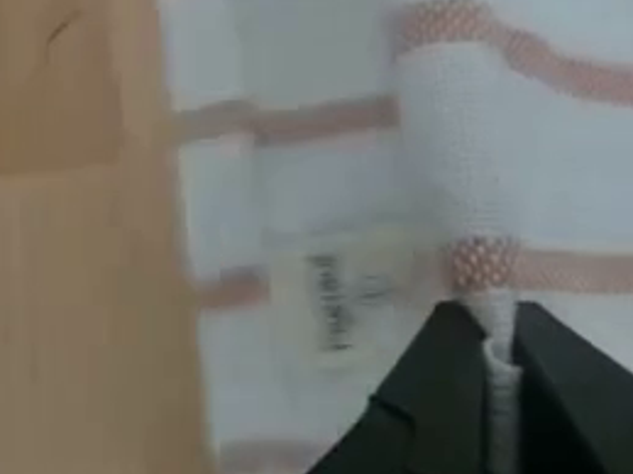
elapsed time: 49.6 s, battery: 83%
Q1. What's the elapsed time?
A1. The elapsed time is 49.6 s.

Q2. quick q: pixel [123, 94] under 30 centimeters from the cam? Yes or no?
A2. Yes.

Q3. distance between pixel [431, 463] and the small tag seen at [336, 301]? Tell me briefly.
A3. Roughly 9.7 centimeters in a straight line.

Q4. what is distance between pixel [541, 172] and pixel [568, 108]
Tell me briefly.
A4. roughly 1.4 centimeters

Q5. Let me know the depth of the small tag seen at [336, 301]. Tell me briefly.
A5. Depth: 16.1 centimeters.

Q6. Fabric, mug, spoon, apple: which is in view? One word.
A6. Fabric

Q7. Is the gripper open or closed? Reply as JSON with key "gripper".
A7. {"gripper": "closed"}

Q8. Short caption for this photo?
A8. Gripper pinching a striped cloth

